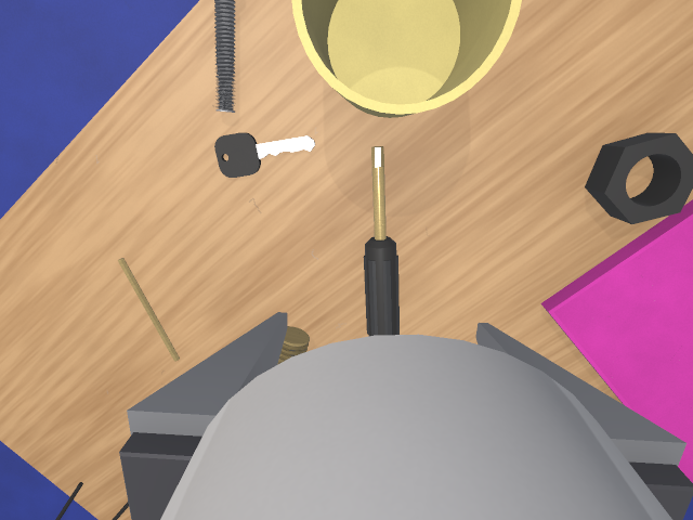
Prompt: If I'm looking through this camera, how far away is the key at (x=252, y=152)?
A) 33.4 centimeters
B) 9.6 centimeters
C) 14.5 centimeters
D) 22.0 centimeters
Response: D

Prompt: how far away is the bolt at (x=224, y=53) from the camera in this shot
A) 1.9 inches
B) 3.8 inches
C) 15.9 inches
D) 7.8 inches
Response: D

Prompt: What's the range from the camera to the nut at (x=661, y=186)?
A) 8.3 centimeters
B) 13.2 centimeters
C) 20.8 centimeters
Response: C

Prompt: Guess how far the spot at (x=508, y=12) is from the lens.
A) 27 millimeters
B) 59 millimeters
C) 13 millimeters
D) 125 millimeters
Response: D

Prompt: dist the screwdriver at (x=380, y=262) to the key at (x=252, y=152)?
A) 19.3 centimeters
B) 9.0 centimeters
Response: B

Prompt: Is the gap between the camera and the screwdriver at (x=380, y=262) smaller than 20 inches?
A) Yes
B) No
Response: A

